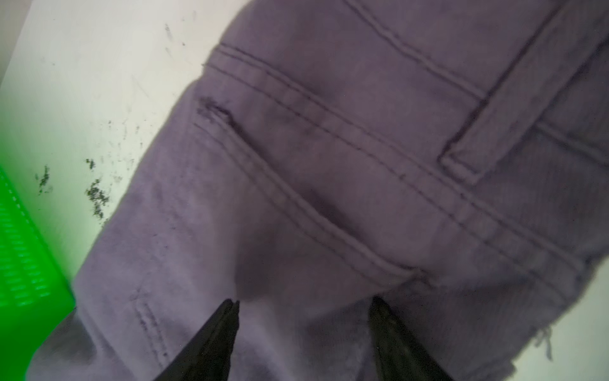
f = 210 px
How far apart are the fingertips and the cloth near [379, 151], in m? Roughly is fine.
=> 0.07 metres
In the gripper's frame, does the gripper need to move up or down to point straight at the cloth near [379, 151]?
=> up
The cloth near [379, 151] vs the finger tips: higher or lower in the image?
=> higher
